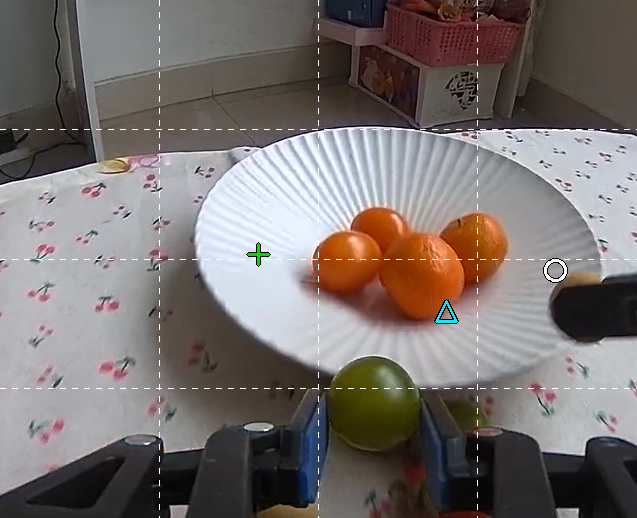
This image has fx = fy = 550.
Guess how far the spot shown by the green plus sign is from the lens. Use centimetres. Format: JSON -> {"estimate_cm": 27.6}
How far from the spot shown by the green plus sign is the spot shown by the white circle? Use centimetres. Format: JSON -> {"estimate_cm": 15.4}
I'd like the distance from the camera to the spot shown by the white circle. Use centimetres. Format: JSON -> {"estimate_cm": 26.6}
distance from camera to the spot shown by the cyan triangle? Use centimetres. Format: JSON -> {"estimate_cm": 27.0}
